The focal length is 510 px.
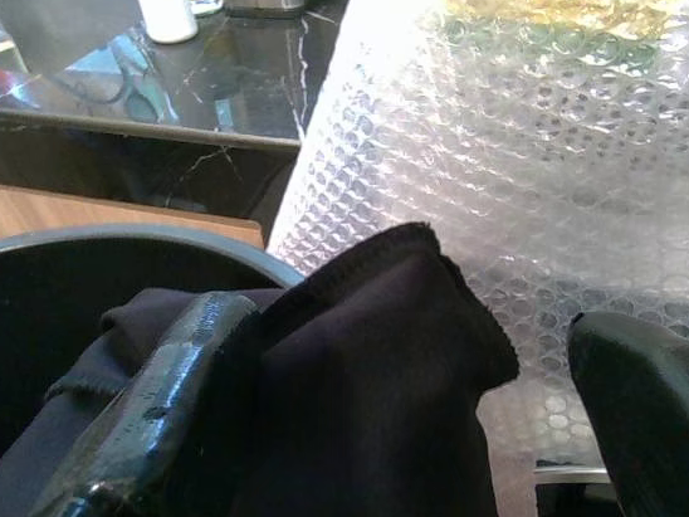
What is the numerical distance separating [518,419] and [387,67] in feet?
0.56

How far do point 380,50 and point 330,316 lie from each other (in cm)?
12.7

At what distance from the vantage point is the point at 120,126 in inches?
19.00

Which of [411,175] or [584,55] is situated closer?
[584,55]

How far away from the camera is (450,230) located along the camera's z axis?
205 millimetres

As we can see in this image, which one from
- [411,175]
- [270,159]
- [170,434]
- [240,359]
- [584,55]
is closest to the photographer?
[170,434]

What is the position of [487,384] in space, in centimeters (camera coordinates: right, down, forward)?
(3.2, 2.8, 11.1)

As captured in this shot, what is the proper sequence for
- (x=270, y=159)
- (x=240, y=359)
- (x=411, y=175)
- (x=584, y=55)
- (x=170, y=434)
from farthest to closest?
(x=270, y=159)
(x=411, y=175)
(x=584, y=55)
(x=240, y=359)
(x=170, y=434)

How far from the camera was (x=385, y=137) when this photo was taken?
0.20 m

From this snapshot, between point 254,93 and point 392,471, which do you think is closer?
point 392,471

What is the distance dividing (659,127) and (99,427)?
0.17m

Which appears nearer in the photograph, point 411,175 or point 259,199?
point 411,175

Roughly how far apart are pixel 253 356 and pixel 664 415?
67mm

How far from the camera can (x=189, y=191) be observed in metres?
0.50

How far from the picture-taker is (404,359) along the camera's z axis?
10.0 cm

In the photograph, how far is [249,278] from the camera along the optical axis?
20.6 centimetres

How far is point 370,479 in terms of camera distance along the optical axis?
9.3 centimetres

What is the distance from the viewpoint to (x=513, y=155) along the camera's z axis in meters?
0.18

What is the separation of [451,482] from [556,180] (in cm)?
12.1

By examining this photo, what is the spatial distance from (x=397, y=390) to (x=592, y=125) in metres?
0.12

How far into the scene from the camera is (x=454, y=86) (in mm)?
175

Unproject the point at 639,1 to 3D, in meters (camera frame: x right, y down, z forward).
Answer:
(0.084, -0.074, 0.143)

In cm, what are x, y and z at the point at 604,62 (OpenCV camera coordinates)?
(8.0, -6.1, 15.5)
